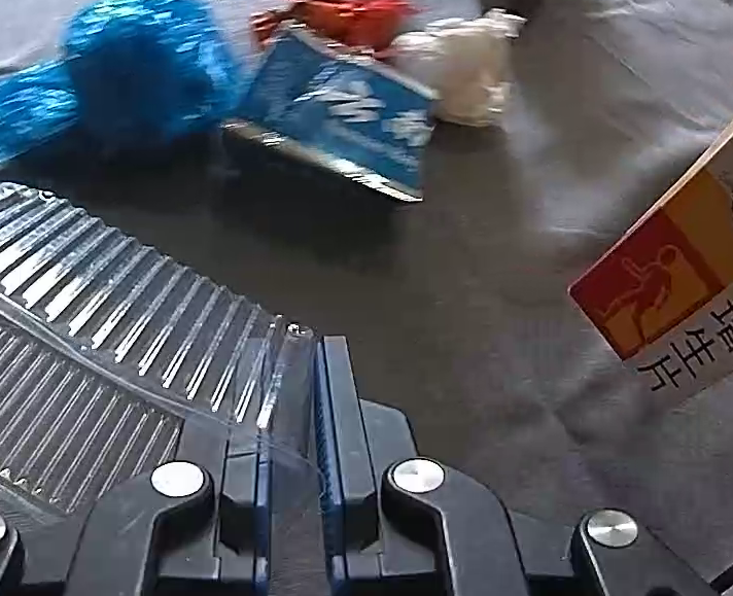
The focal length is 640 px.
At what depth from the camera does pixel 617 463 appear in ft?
0.665

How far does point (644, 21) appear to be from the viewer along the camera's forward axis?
334 millimetres

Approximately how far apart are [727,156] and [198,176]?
7.46 inches

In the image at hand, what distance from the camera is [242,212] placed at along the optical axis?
233 mm

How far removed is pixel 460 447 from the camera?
201 millimetres

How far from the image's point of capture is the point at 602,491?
0.198 m

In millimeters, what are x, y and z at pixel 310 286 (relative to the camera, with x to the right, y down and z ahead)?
(-20, -4, 222)

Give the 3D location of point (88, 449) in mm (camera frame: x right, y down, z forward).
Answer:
(-59, 35, 126)

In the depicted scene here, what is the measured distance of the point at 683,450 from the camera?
8.16 inches

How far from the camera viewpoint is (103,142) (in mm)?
211

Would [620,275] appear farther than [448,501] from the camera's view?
Yes

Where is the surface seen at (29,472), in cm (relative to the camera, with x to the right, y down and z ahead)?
(-7.1, 4.1, 12.1)

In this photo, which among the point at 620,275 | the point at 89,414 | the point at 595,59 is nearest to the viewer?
the point at 89,414

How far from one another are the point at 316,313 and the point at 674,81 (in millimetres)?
243

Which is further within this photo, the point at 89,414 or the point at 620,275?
the point at 620,275

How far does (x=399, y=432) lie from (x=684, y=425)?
164 mm

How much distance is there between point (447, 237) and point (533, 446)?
0.085m

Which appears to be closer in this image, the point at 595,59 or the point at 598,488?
the point at 598,488

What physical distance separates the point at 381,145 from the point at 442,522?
0.505 ft

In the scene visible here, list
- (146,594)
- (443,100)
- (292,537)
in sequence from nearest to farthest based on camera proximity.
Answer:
(146,594)
(292,537)
(443,100)

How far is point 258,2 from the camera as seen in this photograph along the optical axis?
0.977ft

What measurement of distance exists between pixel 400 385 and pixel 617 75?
0.690ft

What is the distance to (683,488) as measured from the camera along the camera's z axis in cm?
20.0
